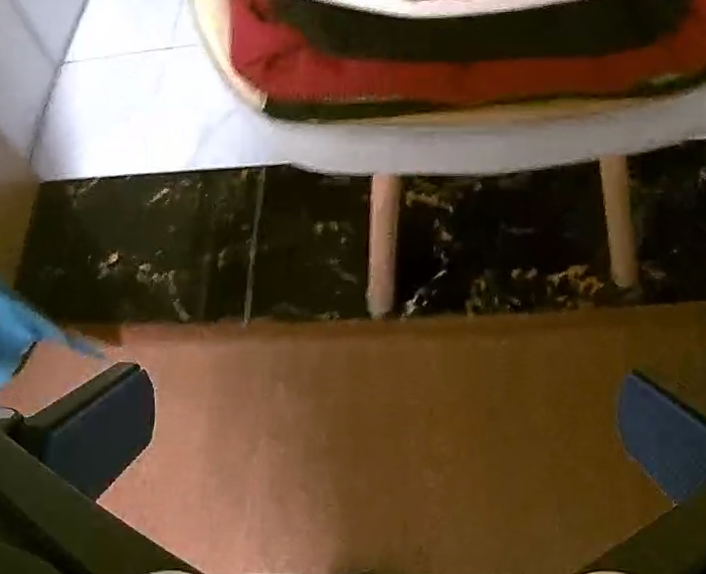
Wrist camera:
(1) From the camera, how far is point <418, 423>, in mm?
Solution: 984
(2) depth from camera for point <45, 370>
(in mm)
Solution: 1093
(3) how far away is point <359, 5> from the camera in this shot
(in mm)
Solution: 585
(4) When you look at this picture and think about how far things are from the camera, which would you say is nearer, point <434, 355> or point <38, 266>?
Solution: point <434, 355>
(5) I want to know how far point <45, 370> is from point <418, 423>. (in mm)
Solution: 566
